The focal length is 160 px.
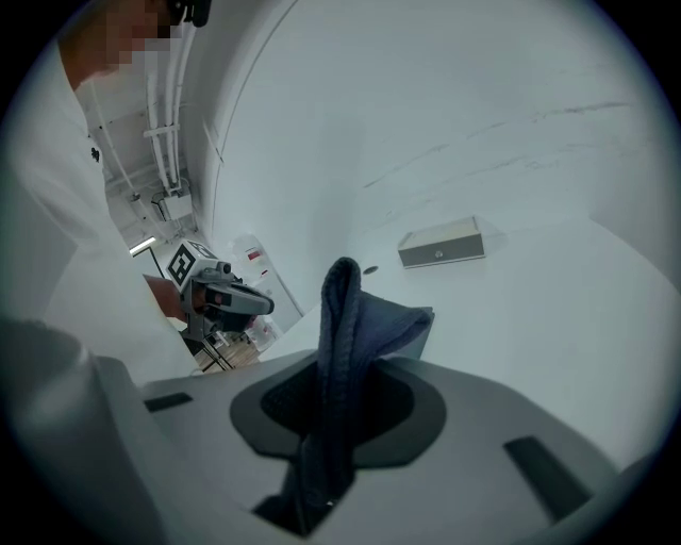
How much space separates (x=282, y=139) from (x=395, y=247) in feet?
2.389

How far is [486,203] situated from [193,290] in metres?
0.682

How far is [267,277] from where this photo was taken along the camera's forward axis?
134.0cm

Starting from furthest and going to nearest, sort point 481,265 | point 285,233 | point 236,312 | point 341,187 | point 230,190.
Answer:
point 230,190
point 285,233
point 341,187
point 481,265
point 236,312

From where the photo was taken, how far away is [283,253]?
113.5 centimetres

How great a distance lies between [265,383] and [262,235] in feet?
4.414

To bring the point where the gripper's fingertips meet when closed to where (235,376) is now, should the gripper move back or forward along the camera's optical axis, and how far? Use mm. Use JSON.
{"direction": "back", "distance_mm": 51}

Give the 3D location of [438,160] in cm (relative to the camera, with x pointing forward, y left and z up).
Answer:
(35.8, -27.1, 30.9)

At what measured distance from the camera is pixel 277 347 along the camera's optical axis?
1.306ft

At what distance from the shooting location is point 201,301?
0.659 feet

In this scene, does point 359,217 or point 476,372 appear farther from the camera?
point 359,217

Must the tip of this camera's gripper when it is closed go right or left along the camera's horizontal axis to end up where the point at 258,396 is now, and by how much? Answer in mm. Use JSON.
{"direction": "left", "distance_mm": 24}

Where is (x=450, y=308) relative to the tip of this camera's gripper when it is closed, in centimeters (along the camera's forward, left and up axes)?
(14.7, -20.2, -1.6)

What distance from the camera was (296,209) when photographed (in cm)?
81.0

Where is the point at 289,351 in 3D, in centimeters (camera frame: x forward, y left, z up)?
(35.7, 12.8, -20.0)

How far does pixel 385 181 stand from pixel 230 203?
59.92 inches

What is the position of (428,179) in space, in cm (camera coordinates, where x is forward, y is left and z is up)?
(40.5, -25.4, 26.9)

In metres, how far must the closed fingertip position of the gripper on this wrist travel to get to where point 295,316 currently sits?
1.466

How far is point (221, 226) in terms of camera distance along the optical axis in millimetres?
1771

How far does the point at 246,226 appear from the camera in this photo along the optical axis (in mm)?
1316

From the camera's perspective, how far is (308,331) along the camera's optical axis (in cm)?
40.8

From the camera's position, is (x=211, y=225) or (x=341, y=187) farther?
(x=211, y=225)

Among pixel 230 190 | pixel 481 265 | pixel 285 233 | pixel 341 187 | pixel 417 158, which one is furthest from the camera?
pixel 230 190

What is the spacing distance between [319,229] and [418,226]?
46.8cm

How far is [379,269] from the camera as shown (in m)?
0.562

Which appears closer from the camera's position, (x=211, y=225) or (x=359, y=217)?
(x=359, y=217)

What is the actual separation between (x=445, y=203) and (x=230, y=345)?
3.020 metres
